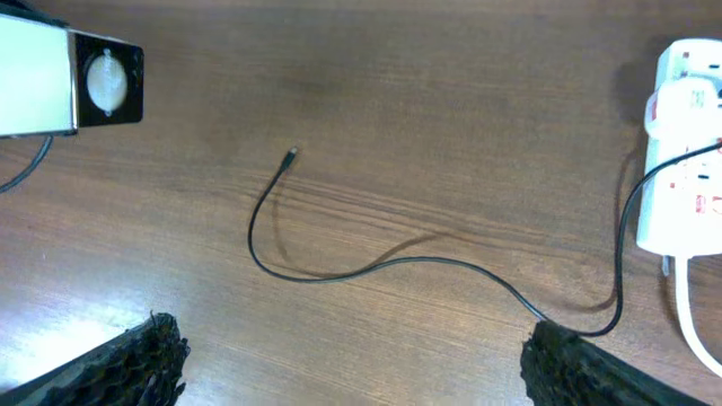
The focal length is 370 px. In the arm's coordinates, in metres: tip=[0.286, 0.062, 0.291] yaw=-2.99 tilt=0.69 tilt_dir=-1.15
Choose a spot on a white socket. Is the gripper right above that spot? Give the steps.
White socket: pixel (688, 147)
Going straight down, the gripper lands at: (420, 300)
Gap right in the picture ≈ 0.249 m
Gap up in the picture ≈ 0.139 m
Picture right, in the arm's axes = (cos(yaw), sin(yaw)) = (cos(-2.99), sin(-2.99)) = (-0.989, -0.151)
Picture up, in the arm's axes = (-sin(yaw), cos(yaw)) = (0.151, -0.989)
Move = gap right * picture right + gap up * picture up = 0.249 * (-0.989, -0.151) + 0.139 * (0.151, -0.989) = (-0.225, -0.175) m
Goal = tip + move = (0.286, 0.062) + (-0.225, -0.175) = (0.061, -0.113) m
Distance to move = sqrt((-0.225)^2 + (-0.175)^2) = 0.285 m
Lined up (within 0.02 m)? 0.285 >= 0.02, so no
